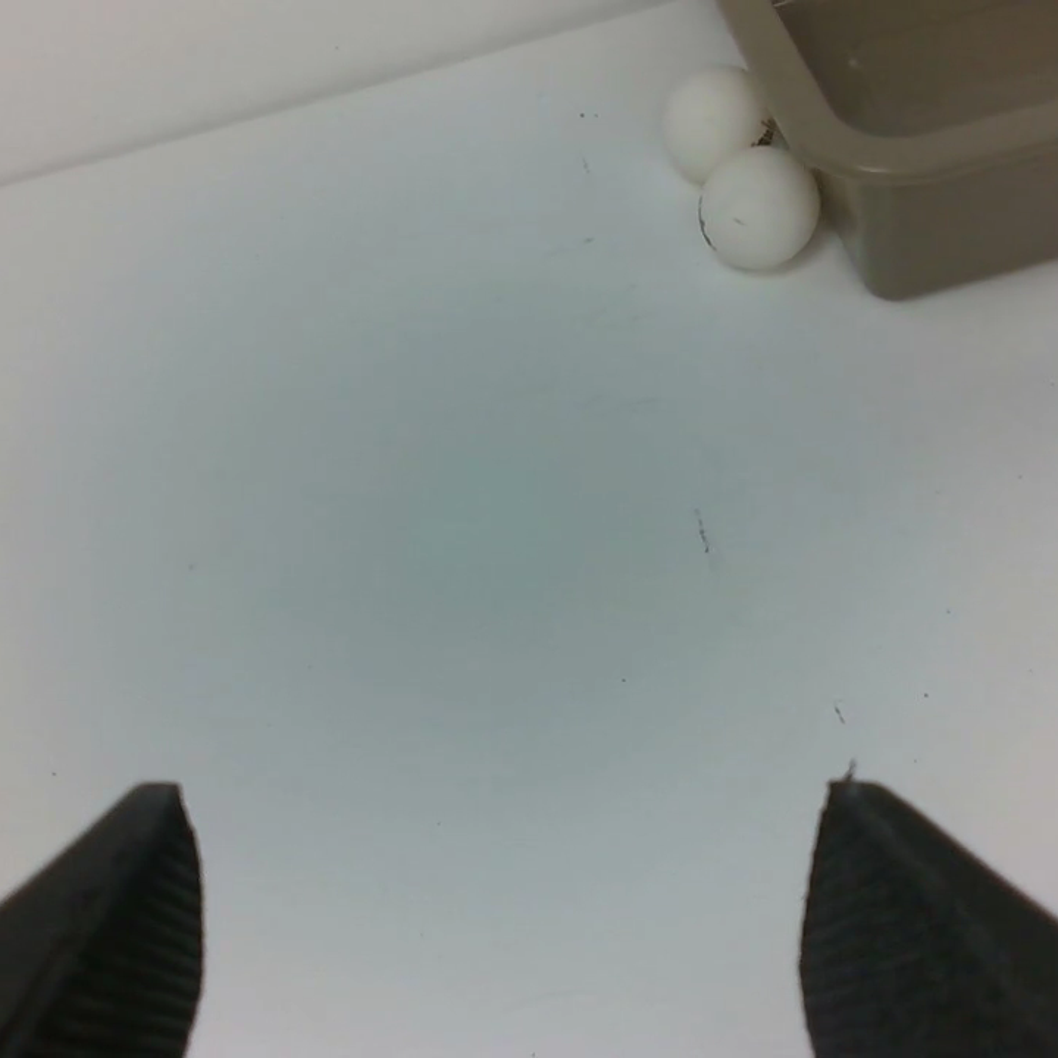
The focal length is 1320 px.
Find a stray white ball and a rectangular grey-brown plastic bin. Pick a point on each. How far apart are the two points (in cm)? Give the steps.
Stray white ball: pixel (757, 215), depth: about 43.2 cm
Rectangular grey-brown plastic bin: pixel (1019, 130), depth: about 35.1 cm
Offset in the image plane: about 5.1 cm
Depth offset = 43.2 - 35.1 = 8.1 cm
Straight-line distance = sqrt(offset in the image plane^2 + depth offset^2) = sqrt(5.1^2 + 8.1^2) = 9.6 cm
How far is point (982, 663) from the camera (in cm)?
36.7
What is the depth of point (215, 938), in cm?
36.0
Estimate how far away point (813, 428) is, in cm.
41.9
